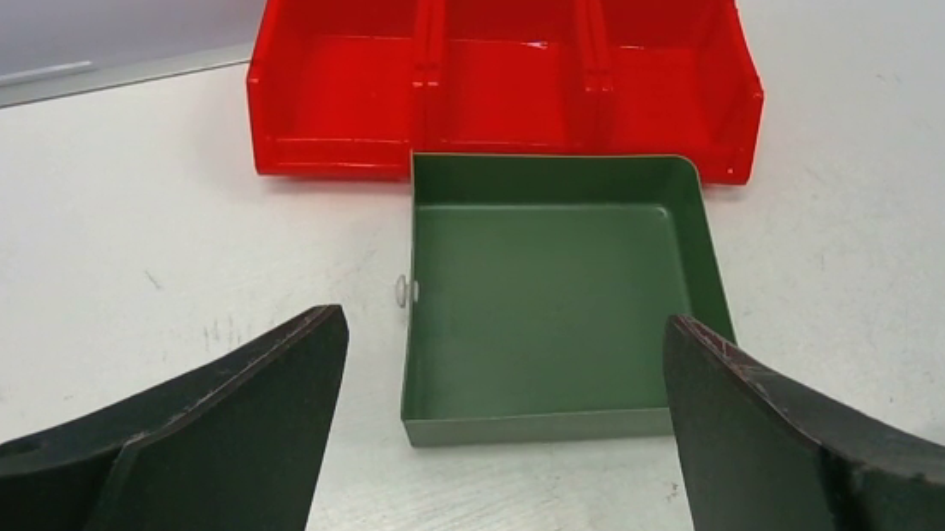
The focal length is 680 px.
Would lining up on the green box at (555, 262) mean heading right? Yep
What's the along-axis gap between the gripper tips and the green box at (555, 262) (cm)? 21.9 cm
